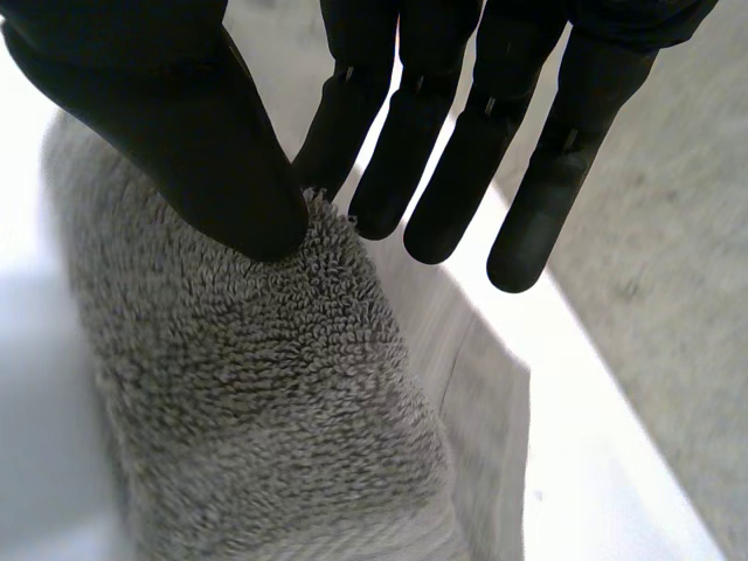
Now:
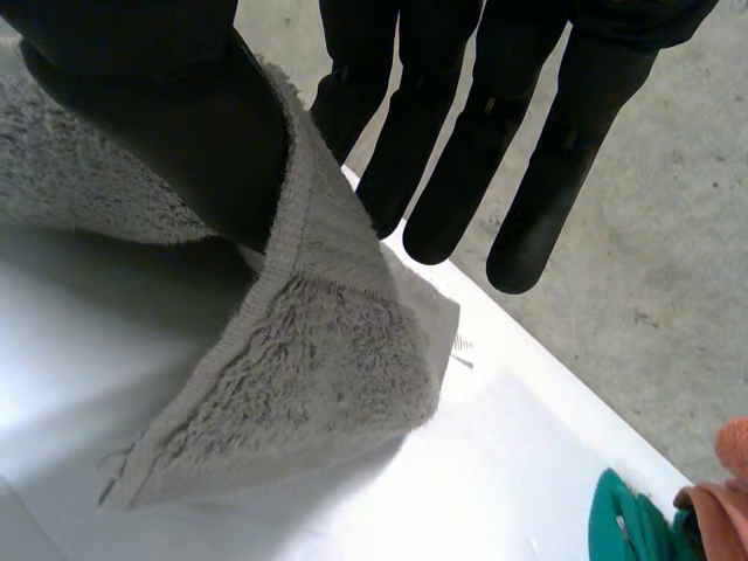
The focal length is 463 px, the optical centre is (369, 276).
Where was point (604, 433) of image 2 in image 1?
[689, 544]
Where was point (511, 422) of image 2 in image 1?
[596, 489]
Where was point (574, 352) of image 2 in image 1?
[677, 447]
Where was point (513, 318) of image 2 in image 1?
[620, 389]
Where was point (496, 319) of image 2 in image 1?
[603, 384]
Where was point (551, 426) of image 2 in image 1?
[634, 510]
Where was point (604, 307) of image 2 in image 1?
[730, 414]
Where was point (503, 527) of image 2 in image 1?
out of view
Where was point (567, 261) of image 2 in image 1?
[701, 351]
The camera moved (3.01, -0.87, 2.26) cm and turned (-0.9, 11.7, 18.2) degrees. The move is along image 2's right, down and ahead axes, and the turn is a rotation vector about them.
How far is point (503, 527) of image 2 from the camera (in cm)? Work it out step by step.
In image 1: out of view, so can't triangulate
Depth by eye ≈ 26.9 cm
